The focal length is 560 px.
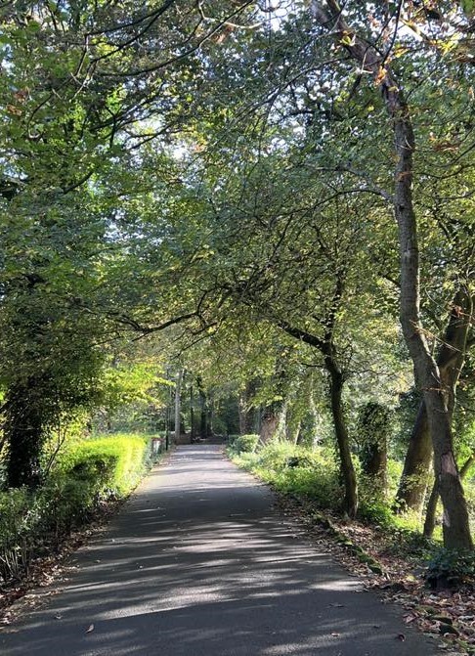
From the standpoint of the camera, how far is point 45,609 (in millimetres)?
6395

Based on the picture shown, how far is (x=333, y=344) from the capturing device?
1238 centimetres

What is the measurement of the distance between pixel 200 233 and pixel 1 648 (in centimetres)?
546

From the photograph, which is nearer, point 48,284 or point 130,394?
point 48,284

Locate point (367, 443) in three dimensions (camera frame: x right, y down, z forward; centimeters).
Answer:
(337, 298, 1455)

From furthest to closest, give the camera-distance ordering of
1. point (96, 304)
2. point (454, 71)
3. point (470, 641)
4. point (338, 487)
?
1. point (338, 487)
2. point (96, 304)
3. point (454, 71)
4. point (470, 641)

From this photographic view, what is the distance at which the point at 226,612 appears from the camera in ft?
19.5

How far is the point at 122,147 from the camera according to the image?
10.5 m

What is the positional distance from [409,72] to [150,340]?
809 cm

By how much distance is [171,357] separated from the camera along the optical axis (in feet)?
43.7

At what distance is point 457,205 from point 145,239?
17.3ft

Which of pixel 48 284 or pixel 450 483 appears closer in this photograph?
pixel 450 483

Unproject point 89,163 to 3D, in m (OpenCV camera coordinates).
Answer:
(-2.39, -2.65, 9.09)

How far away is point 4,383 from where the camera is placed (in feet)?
34.0

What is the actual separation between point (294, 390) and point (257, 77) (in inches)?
410

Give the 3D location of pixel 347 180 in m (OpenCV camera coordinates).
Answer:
(1.54, -2.06, 7.88)

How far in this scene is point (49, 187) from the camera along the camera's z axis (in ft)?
28.8

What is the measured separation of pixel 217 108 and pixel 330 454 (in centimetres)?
1103

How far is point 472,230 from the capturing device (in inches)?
402

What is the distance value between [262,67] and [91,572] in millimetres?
7421

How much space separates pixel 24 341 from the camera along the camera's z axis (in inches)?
401

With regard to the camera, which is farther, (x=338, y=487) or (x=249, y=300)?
(x=338, y=487)

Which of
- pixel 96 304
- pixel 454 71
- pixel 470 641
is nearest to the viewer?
pixel 470 641
